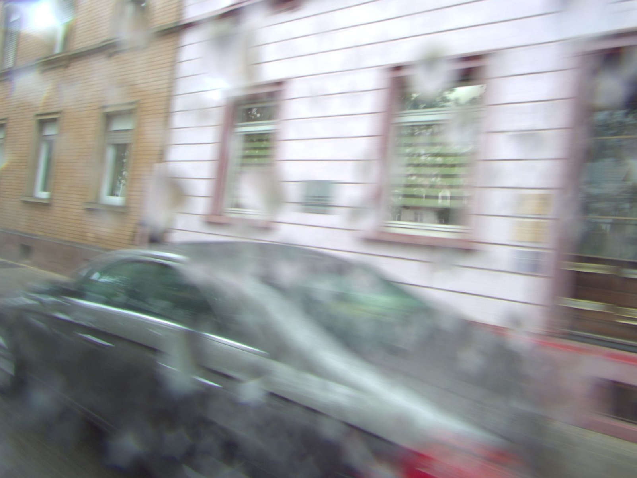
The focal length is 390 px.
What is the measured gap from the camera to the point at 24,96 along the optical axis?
10.4 meters

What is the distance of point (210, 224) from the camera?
6305 millimetres

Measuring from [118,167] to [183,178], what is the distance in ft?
9.14

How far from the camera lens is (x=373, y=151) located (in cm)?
488

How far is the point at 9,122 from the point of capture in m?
10.9

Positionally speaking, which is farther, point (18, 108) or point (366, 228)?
point (18, 108)

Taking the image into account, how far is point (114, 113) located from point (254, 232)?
4.62 meters

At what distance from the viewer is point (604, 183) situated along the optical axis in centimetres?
578

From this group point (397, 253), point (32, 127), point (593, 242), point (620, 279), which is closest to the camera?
point (620, 279)

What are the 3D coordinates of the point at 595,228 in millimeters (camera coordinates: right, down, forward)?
(4200, -146, 5808)

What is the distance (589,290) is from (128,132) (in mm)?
8177

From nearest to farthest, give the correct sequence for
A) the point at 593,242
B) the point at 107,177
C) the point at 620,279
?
the point at 620,279 → the point at 593,242 → the point at 107,177

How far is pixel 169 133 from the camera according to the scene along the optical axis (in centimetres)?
704

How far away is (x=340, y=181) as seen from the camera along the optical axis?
5.04 m

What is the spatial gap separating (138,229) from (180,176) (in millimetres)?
1150

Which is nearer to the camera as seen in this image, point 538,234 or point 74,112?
point 538,234

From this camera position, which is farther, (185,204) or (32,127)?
(32,127)

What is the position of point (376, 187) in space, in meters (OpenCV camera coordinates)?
(0.71, -0.60, 4.80)

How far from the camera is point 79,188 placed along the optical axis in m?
8.58

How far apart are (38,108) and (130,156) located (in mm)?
4209

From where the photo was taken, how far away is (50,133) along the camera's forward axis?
32.2ft

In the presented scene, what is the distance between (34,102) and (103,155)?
138 inches

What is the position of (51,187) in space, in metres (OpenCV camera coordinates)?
(-6.08, -1.11, 9.21)
